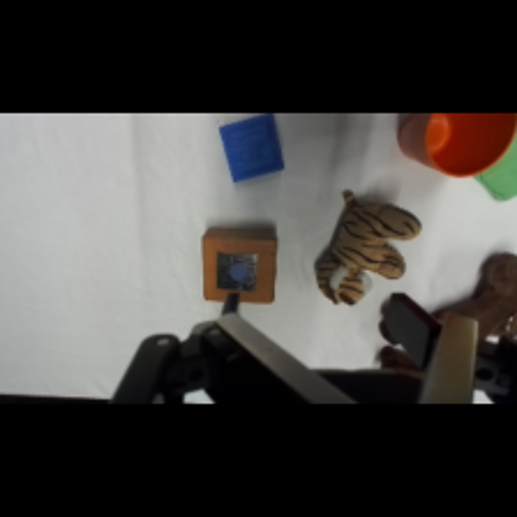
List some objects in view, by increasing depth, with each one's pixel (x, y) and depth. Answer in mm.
- blue block: [252, 146], 275 mm
- orange cup: [453, 144], 306 mm
- tiger plush toy: [358, 245], 310 mm
- orange square block: [243, 261], 332 mm
- brown plush toy: [495, 305], 360 mm

